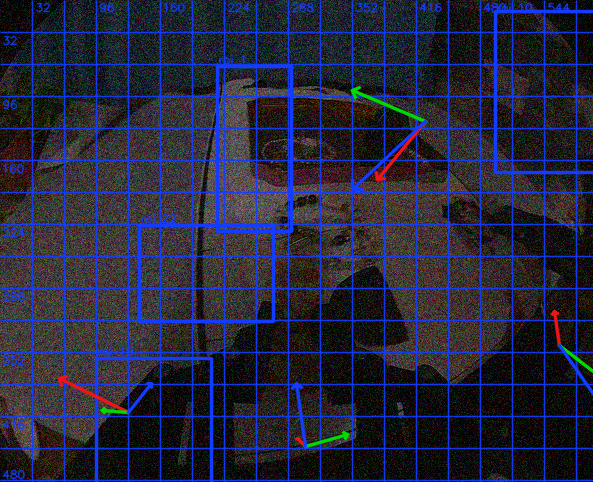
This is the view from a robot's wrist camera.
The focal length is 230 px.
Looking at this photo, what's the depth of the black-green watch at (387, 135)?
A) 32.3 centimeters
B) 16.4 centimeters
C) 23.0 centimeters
C
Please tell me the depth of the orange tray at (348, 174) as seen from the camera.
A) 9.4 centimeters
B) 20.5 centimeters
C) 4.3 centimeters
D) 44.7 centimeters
B
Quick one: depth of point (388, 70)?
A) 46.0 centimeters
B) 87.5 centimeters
A
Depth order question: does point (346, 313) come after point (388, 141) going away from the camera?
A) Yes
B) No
B
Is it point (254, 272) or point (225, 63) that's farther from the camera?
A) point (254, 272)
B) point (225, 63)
B
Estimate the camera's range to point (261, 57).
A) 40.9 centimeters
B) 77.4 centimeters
A
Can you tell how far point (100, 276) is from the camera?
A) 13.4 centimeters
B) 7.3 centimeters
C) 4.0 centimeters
A
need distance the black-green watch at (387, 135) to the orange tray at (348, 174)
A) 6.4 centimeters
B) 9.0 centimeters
B
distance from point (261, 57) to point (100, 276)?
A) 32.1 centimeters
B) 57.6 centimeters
B
